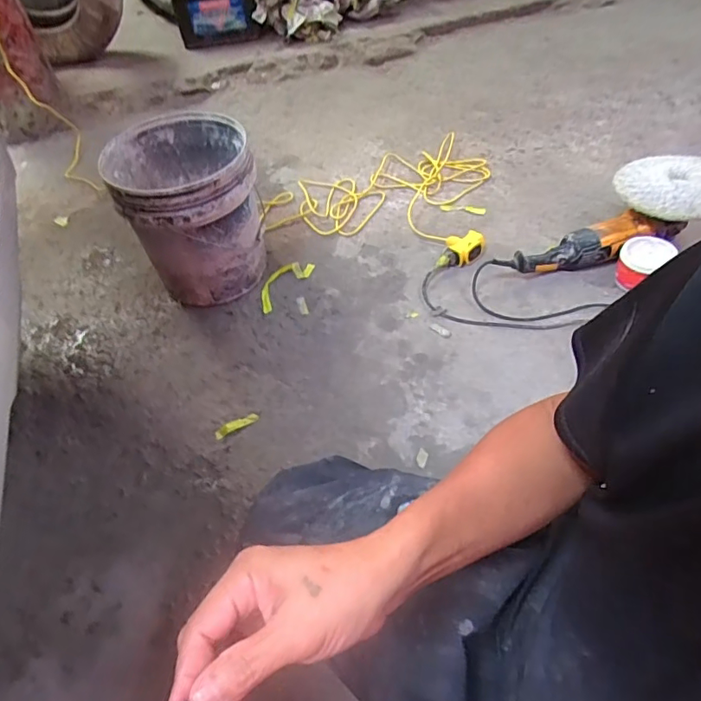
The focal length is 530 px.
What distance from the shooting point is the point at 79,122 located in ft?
5.612

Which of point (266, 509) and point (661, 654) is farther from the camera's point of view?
point (266, 509)

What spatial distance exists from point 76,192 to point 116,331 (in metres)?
0.568

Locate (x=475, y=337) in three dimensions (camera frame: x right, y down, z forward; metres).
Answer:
(0.255, -0.027, 1.075)

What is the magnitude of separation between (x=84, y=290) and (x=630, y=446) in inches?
49.37

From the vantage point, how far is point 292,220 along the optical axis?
134.6 cm

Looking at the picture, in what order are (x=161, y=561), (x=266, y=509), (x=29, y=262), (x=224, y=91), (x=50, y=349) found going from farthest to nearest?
1. (x=224, y=91)
2. (x=29, y=262)
3. (x=50, y=349)
4. (x=161, y=561)
5. (x=266, y=509)

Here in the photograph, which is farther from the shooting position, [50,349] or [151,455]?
[50,349]

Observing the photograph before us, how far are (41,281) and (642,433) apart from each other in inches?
52.84

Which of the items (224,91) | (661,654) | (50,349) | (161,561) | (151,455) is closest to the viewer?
(661,654)

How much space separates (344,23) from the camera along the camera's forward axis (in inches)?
73.88

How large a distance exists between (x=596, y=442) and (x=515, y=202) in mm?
1150

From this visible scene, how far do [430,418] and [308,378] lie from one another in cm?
25.6

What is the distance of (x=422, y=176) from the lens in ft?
4.683

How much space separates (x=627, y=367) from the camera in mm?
276

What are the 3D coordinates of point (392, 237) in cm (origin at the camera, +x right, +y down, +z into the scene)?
(10.3, -27.7, 129.5)

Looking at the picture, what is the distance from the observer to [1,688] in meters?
0.744

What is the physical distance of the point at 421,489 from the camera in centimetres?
52.6

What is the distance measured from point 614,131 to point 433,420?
3.654 ft

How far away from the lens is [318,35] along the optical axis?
1.843 meters

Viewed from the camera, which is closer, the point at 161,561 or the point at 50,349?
the point at 161,561

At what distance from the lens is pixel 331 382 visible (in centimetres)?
104.9

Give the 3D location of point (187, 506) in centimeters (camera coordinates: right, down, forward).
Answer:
(-28.1, 26.9, 91.0)
